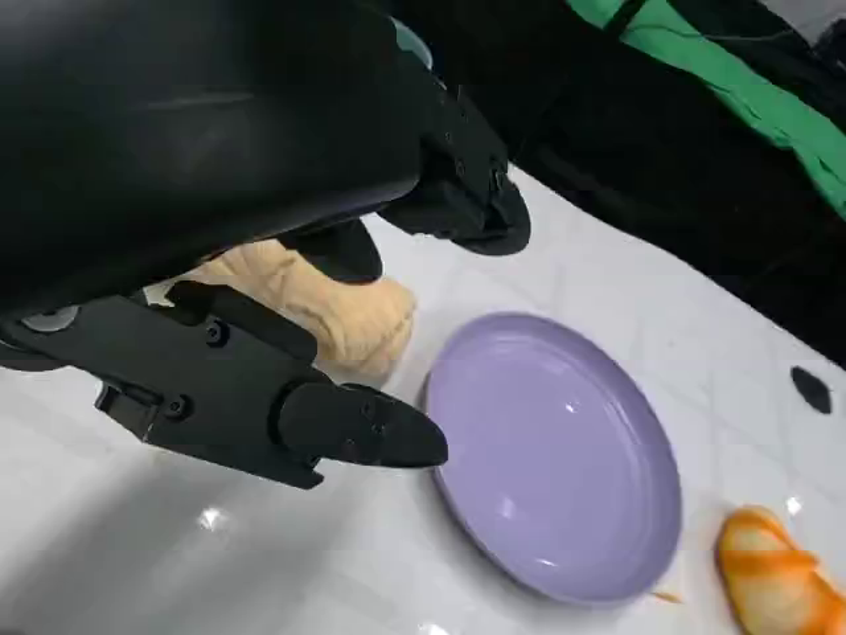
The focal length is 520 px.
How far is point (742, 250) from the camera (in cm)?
79.6
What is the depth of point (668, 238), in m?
0.830
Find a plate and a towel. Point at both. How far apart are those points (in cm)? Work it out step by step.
Plate: pixel (557, 457), depth ≈ 34.9 cm
Towel: pixel (317, 307), depth ≈ 28.7 cm
Offset across the image ≈ 17.7 cm
Depth offset = 34.9 − 28.7 = 6.2 cm
Straight-line distance = √(offset across the image² + depth offset²) = √(17.7² + 6.2²) = 18.8 cm
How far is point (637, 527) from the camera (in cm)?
33.7
